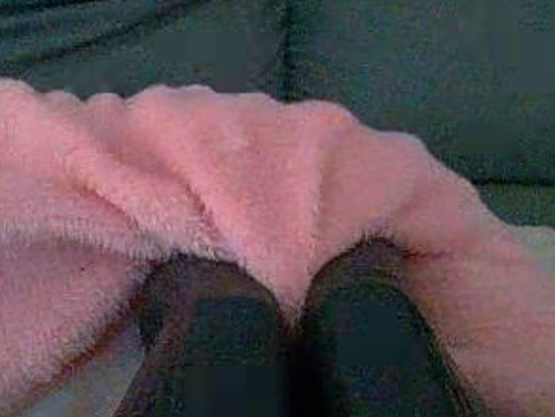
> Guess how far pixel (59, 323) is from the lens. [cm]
9.4 cm
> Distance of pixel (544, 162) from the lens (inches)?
24.7 in
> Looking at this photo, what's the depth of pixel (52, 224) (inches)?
3.7 in
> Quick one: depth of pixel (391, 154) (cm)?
12.0 cm
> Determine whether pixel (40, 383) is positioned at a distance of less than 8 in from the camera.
yes
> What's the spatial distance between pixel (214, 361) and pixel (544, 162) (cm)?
60.2 cm
